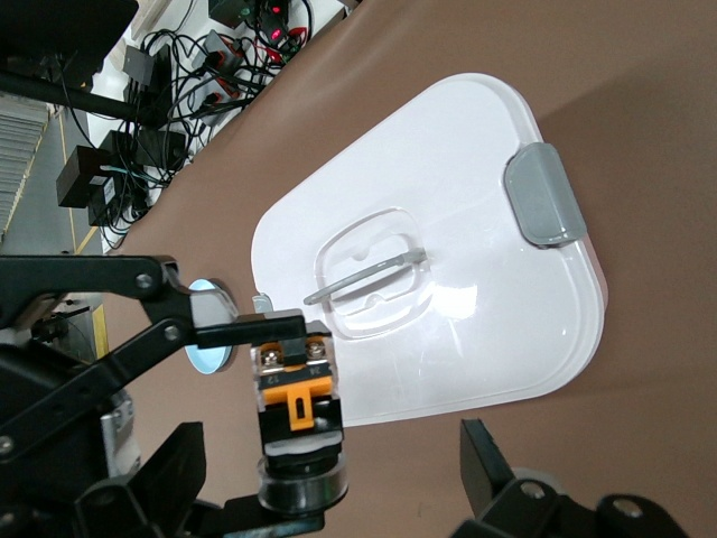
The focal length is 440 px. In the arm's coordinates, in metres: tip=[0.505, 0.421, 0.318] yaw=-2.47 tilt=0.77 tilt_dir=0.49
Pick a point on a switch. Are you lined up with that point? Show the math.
Switch: at (294, 393)
Spot straight below the gripper: (515, 362)
Gap right in the picture ≈ -0.013 m
Gap up in the picture ≈ 0.012 m, ignoring height (the point only appears below the landing spot because of the viewpoint)
Picture right, in the arm's axes = (cos(yaw), sin(yaw)) = (cos(-2.47), sin(-2.47)) = (-0.783, -0.622)
Picture up, in the arm's axes = (-sin(yaw), cos(yaw)) = (0.622, -0.783)
Move = gap right × picture right + gap up × picture up = -0.013 × (-0.783, -0.622) + 0.012 × (0.622, -0.783) = (0.018, -0.001) m
New position = tip + move = (0.505, 0.421) + (0.018, -0.001) = (0.523, 0.420) m
Length of the move = √(0.018² + (-0.001)²) = 0.018 m
Lined up (within 0.02 m)? 0.018 < 0.02, so yes
